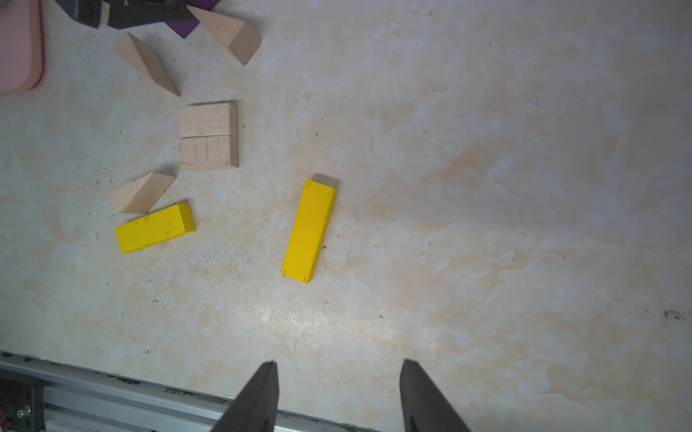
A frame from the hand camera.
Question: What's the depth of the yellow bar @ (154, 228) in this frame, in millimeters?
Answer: That's 263 millimeters.

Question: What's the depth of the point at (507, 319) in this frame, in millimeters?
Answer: That's 213 millimeters.

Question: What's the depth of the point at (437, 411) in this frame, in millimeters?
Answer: That's 66 millimeters.

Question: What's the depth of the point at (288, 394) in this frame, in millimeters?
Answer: That's 257 millimeters.

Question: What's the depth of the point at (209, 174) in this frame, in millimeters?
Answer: That's 263 millimeters.

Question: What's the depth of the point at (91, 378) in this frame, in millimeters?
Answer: That's 307 millimeters.

